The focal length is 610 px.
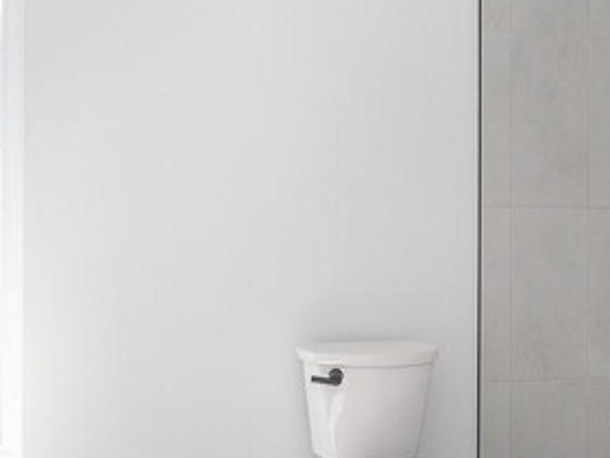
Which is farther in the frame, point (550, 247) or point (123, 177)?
point (550, 247)

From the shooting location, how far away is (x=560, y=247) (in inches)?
90.2

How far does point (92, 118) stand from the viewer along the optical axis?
1.78 metres

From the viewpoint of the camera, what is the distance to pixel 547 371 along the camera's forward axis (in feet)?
7.50

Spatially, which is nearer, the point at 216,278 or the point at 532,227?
the point at 216,278

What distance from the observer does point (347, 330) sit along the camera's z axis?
2.05 meters

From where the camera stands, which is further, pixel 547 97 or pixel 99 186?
pixel 547 97

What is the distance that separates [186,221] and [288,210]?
1.11ft

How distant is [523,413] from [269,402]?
0.91m

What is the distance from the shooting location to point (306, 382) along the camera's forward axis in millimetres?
1924

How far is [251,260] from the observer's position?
1952 millimetres

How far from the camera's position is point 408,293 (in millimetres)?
2120

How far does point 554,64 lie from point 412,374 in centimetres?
120

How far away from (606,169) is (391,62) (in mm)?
872

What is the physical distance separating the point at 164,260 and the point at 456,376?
1078 mm

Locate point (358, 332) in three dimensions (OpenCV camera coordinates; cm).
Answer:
(16, 34, 206)

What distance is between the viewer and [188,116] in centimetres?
188

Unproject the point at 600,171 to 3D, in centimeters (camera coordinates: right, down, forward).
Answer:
(101, -20, 233)

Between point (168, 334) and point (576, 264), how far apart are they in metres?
1.44

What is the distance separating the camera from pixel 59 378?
1759 millimetres

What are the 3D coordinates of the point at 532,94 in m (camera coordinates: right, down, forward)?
(0.76, -0.46, 2.25)
